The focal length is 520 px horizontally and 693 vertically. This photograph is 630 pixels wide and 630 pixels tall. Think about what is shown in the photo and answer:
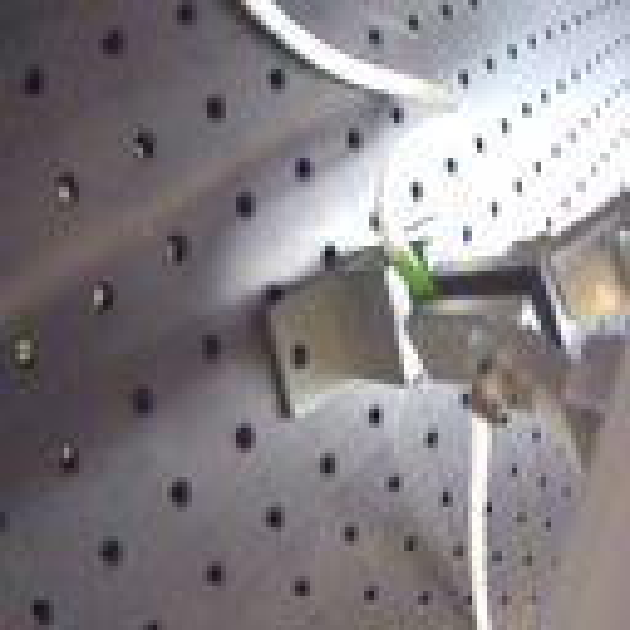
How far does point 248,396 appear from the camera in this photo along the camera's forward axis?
0.522ft

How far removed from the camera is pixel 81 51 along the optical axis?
0.125 meters

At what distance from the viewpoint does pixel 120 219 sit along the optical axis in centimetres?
13.4

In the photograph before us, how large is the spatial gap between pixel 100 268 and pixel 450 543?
0.562ft

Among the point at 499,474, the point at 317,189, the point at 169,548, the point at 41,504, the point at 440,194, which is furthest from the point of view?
the point at 499,474

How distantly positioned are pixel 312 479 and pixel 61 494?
0.084 metres

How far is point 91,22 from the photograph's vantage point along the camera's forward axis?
0.125m

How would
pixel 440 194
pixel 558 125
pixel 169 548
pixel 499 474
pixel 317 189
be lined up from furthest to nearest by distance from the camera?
pixel 558 125
pixel 499 474
pixel 440 194
pixel 317 189
pixel 169 548

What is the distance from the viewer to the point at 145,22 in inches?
5.31

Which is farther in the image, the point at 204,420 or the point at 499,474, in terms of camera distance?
the point at 499,474

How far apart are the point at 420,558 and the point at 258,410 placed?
96 millimetres

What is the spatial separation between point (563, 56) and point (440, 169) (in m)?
0.141

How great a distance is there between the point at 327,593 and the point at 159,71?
0.144 m

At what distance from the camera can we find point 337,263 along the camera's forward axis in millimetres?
179

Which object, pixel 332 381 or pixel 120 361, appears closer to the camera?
pixel 120 361

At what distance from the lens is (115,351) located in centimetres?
13.4

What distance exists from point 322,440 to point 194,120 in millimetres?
90

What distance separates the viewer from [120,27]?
0.131 m

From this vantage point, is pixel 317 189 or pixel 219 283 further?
pixel 317 189

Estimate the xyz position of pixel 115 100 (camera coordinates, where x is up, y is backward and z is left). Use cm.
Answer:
(4.5, -13.1, 5.7)

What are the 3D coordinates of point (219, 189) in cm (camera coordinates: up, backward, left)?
(2.9, -15.1, 3.0)

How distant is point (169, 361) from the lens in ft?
0.472

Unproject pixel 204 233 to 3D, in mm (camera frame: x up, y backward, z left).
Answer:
(19, -149, 34)
